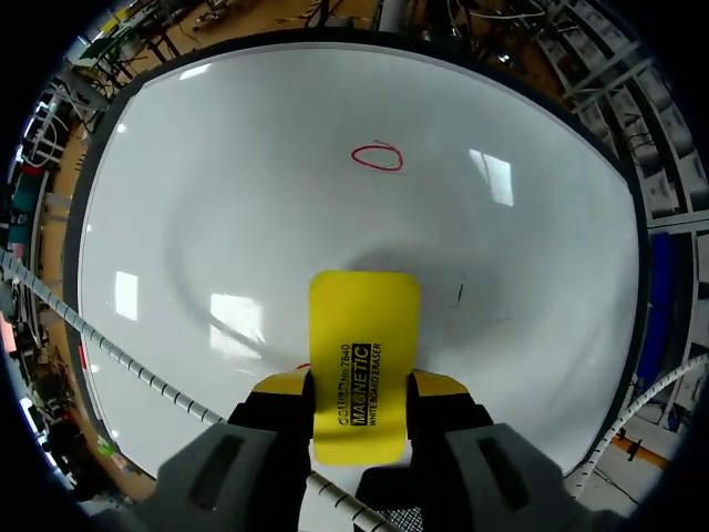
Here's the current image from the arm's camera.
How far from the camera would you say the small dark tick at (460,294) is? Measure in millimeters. Maybe 158 millimeters.
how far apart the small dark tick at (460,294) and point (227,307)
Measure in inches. Approximately 6.6 inches.
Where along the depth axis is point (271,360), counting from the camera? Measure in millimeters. 149 millimeters, roughly.
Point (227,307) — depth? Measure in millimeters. Depth: 148 millimeters.
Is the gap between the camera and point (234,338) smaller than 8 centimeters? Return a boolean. False
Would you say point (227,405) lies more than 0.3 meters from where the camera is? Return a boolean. False
